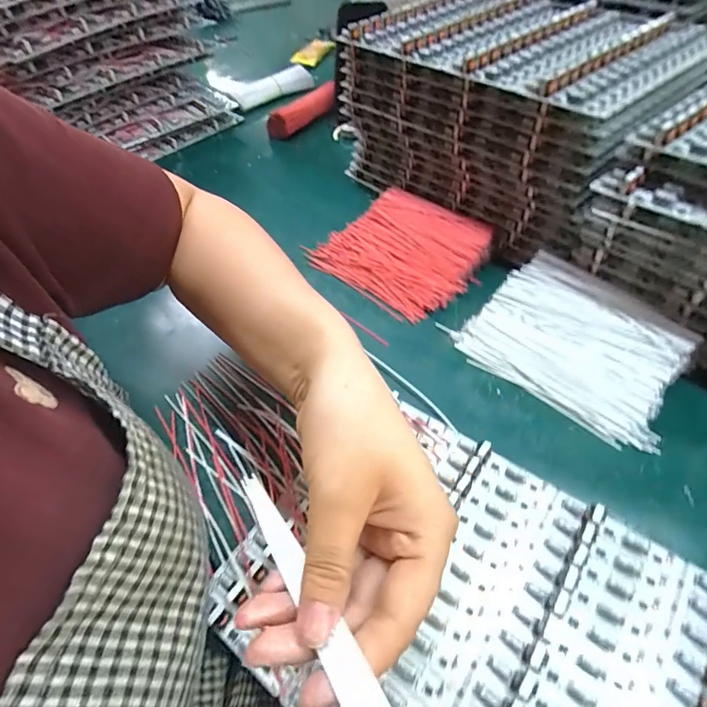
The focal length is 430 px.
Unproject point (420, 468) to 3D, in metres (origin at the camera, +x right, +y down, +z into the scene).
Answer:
(0.027, 0.046, 0.170)

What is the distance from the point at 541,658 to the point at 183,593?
0.18 meters

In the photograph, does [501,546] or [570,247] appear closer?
[501,546]

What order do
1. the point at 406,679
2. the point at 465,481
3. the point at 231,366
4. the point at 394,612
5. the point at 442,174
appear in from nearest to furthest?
1. the point at 394,612
2. the point at 406,679
3. the point at 465,481
4. the point at 231,366
5. the point at 442,174

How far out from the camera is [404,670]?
230 mm

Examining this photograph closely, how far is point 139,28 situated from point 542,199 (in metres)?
0.56

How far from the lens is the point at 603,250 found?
0.36m

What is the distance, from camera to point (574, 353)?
1.133ft

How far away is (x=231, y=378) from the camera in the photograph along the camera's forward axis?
0.37m

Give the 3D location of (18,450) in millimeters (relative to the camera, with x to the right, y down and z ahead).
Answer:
(-119, 34, 152)

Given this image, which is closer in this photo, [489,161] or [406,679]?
[406,679]

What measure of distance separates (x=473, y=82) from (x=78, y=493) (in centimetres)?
40.6

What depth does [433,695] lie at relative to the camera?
224mm

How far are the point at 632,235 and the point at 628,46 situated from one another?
6.89 inches

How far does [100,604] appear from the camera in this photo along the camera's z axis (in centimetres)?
15.7

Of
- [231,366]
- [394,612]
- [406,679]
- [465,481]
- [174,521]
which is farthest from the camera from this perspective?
[231,366]

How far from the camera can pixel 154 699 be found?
0.522 feet

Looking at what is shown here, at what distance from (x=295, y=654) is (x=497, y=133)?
15.61 inches

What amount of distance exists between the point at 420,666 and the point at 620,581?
0.12 meters

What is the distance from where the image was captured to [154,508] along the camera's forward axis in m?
0.17

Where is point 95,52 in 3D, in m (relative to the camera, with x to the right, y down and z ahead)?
(-0.323, -0.378, 0.536)

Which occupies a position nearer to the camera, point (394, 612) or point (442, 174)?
point (394, 612)

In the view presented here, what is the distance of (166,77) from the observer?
641 millimetres
